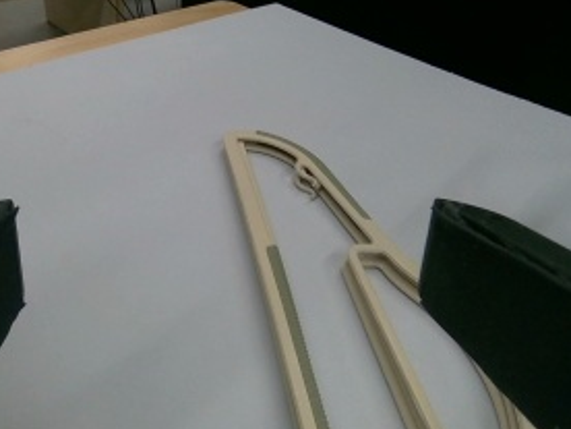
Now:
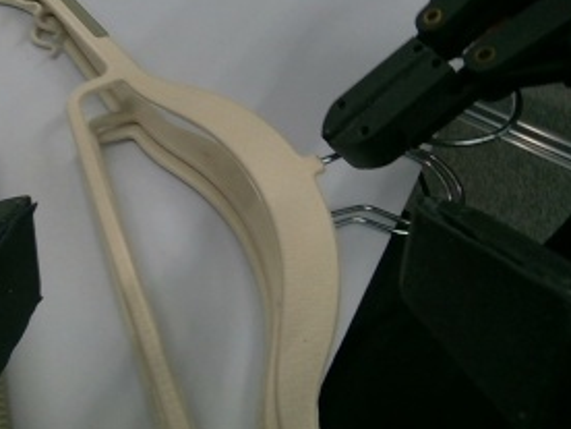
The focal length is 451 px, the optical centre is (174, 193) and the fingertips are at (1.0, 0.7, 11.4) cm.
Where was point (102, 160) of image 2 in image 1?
[379, 300]
